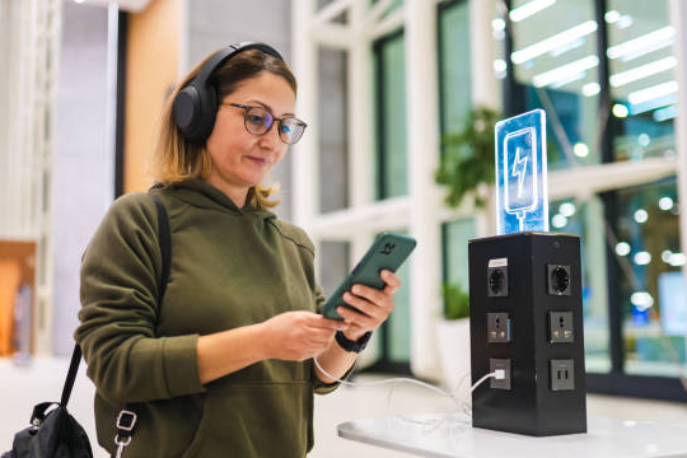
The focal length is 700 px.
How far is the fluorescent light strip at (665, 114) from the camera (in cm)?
528.5
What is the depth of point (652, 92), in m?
5.38
